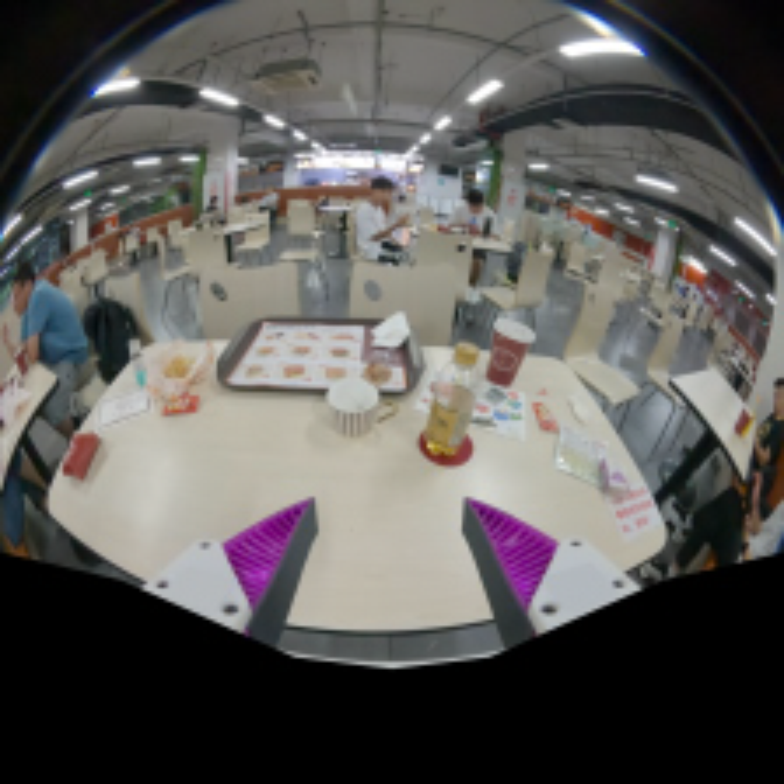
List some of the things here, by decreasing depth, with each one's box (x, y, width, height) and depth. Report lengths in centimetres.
- beige chair: [234, 214, 36, 42]; 313.8 cm
- beige chair: [480, 248, 73, 81]; 183.2 cm
- beige chair: [564, 287, 76, 119]; 138.5 cm
- beige chair: [350, 262, 105, 84]; 92.7 cm
- beige chair: [200, 266, 101, 74]; 84.7 cm
- crumpled white napkin: [371, 312, 39, 38]; 70.6 cm
- brown serving tray: [217, 318, 210, 78]; 65.6 cm
- red packet: [532, 402, 28, 32]; 55.8 cm
- red paper cup: [486, 318, 50, 70]; 55.4 cm
- red packet: [161, 396, 39, 20]; 48.1 cm
- clear plastic packet: [556, 427, 50, 63]; 47.5 cm
- red round coaster: [420, 434, 52, 32]; 47.3 cm
- plastic bottle: [424, 343, 56, 115]; 42.0 cm

